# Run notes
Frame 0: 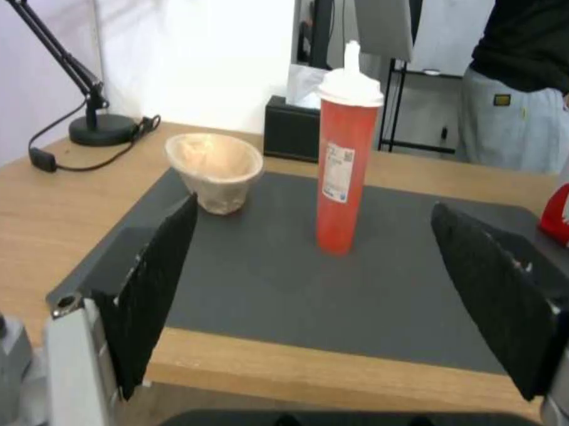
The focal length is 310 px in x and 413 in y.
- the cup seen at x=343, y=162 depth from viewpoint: 392 mm.
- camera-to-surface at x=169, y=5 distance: 809 mm.
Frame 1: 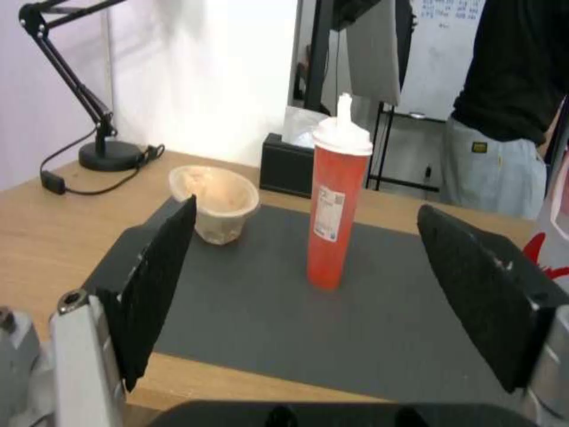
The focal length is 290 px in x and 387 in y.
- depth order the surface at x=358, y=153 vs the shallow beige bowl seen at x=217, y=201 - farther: The shallow beige bowl seen at x=217, y=201.
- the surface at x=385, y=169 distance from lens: 3102 mm.
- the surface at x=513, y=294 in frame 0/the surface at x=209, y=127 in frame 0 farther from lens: The surface at x=209, y=127 in frame 0.
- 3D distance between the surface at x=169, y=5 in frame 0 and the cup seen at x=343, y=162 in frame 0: 672 mm.
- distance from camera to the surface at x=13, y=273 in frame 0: 356 mm.
